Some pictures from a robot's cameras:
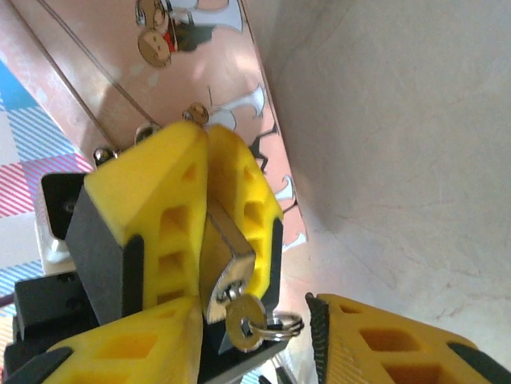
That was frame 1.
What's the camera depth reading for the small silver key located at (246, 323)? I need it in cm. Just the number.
9.8
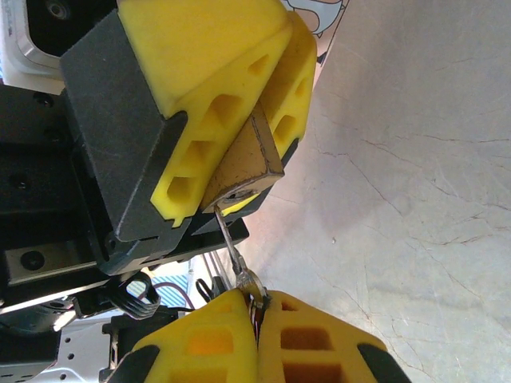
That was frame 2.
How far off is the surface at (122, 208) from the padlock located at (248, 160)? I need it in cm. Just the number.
3.4
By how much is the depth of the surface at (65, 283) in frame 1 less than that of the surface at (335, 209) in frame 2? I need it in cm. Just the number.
9.8
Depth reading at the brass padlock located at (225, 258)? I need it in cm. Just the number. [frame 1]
8.9
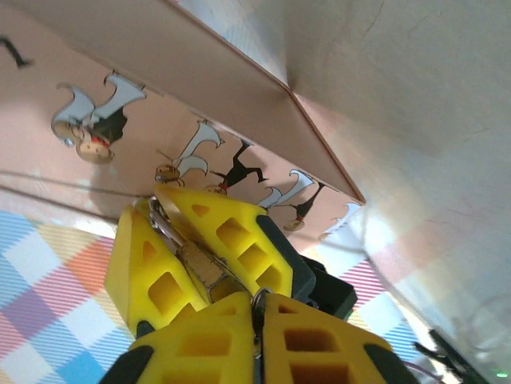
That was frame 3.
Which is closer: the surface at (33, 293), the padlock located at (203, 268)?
padlock located at (203, 268)
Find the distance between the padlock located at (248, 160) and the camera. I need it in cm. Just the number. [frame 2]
8.5
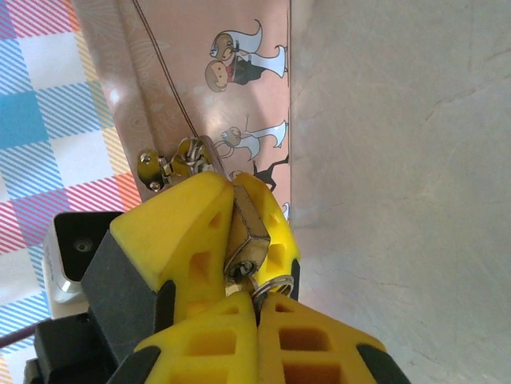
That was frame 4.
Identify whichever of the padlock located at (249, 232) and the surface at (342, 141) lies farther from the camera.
surface at (342, 141)
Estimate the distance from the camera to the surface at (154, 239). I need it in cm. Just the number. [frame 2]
9.0
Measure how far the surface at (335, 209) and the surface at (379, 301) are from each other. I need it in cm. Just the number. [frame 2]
6.7
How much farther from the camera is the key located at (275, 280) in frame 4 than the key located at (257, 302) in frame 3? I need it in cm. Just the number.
2.5
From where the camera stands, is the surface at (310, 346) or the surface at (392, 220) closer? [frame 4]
surface at (310, 346)
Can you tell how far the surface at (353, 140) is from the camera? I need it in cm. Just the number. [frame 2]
20.5
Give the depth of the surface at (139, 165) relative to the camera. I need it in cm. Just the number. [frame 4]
12.8
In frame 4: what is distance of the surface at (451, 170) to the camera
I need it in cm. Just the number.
8.3
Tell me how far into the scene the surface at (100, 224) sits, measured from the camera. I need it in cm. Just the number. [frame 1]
8.9
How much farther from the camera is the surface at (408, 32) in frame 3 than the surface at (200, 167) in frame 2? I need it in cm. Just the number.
2.5
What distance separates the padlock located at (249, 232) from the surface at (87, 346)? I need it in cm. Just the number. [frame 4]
7.9
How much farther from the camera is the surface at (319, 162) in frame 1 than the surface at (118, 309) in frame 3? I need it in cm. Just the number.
10.0
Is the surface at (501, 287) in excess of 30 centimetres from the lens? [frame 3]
No.
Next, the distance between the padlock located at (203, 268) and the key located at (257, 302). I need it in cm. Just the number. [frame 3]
2.5
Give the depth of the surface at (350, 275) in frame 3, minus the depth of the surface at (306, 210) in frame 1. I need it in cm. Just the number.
41.6
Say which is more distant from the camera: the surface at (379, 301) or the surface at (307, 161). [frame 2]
surface at (307, 161)
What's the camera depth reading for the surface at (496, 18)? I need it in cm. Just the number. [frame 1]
8.5
